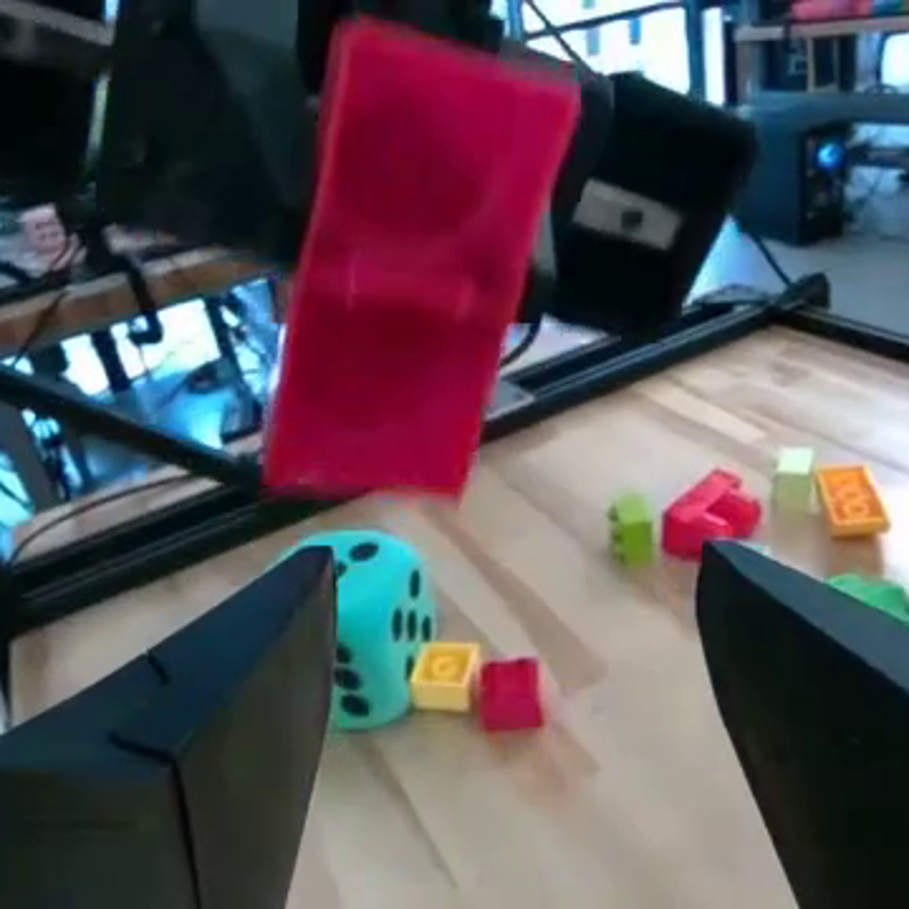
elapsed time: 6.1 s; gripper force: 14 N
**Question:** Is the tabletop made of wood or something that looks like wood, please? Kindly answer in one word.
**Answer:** Yes

**Question:** Does the robot need to move its hand up or down, as its camera sees things, to point at the block at [407, 253]? Answer in a sentence.
**Answer:** Going by the hand-eye camera, the hand must shift toward the block at [407, 253] up.

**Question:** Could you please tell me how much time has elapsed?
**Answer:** 6.1 seconds

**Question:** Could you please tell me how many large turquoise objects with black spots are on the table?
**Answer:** There is one large turquoise object with black spots.

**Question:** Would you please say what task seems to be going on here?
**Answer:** A robot seems to be handling small colourful toy pieces on a tabletop.

**Question:** How far is it, along the gripper's heading, from the fingertips to the block at [407, 253] in meters? Answer in a sentence.
**Answer:** In the pointing direction, the distance still to close between the jaws and the block at [407, 253] is 0.015 m.

**Question:** left or right of the jaws: the block at [407, 253]
Answer in a sentence.
**Answer:** Compared with the jaws, the block at [407, 253] is off to the left.

